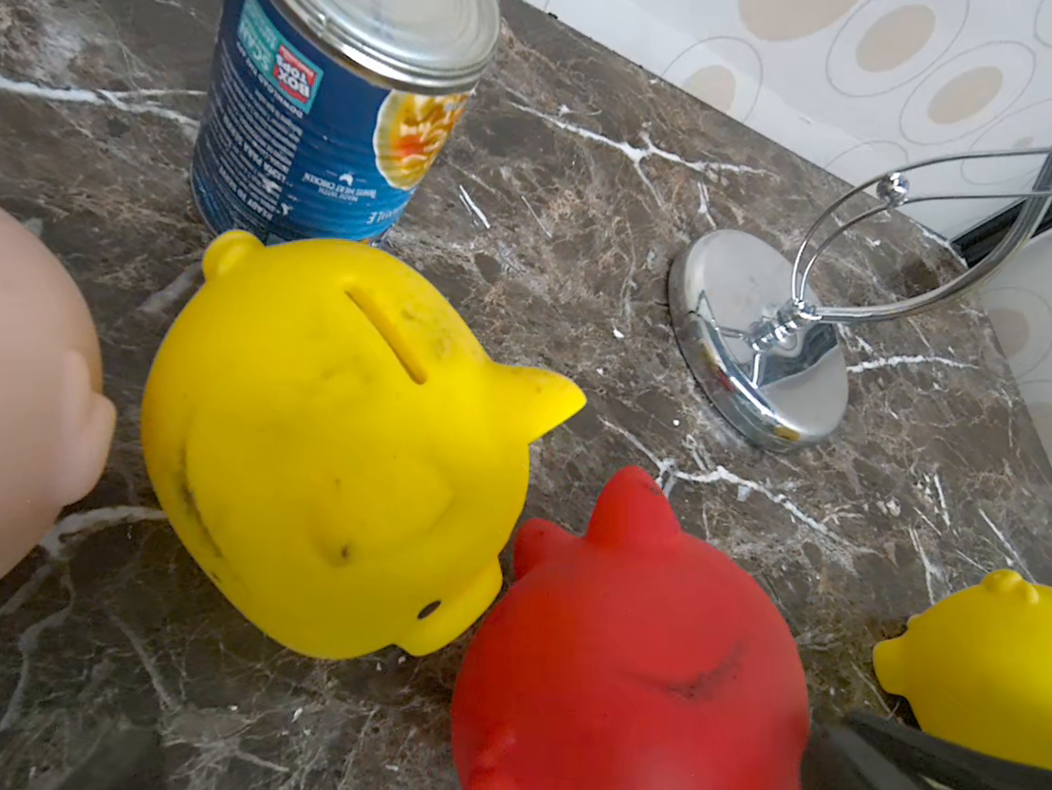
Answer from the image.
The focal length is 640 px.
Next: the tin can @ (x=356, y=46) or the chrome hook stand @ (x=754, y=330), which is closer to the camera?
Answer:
The tin can is in front.
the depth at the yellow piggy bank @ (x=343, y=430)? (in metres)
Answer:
Maybe 0.146 m.
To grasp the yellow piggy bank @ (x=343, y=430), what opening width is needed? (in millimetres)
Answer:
Around 97 mm, I'd say.
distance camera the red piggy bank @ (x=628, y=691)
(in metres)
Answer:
Around 0.167 m.
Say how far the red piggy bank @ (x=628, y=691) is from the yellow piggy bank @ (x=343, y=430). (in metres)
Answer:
Estimated: 0.098 m.
